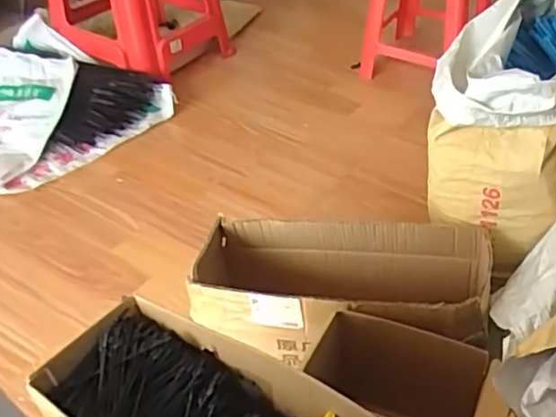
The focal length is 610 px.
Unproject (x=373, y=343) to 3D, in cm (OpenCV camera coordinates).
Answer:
(14.7, 20.1, 91.4)

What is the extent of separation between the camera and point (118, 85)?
6.157 feet

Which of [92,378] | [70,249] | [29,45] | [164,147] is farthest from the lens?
[29,45]

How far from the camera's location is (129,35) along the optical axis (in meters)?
2.02

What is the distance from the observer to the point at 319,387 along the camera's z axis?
2.053 ft

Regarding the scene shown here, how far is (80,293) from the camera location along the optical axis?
54.90 inches

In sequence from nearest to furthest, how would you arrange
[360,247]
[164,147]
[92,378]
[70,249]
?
[92,378] < [360,247] < [70,249] < [164,147]

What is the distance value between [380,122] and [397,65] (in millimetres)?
314

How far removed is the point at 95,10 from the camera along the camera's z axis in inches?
87.99

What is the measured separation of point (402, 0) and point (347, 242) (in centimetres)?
126.0

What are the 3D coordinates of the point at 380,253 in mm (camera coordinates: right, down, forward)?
(191, 83, 1114)

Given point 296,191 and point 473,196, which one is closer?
point 473,196

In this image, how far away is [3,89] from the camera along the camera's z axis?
201.1 centimetres

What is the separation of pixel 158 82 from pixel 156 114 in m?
0.09

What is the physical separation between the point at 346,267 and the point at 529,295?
40.4cm

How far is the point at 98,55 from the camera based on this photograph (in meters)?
2.04

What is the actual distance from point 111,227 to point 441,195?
806 millimetres

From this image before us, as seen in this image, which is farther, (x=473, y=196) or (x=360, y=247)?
(x=360, y=247)

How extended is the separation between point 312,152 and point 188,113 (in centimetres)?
43.1

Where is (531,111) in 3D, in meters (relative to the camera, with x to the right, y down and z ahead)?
(0.382, -0.147, 0.861)

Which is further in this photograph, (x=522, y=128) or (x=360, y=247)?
(x=360, y=247)

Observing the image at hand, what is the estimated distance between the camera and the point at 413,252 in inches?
43.00

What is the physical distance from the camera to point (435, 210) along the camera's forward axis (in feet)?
3.53
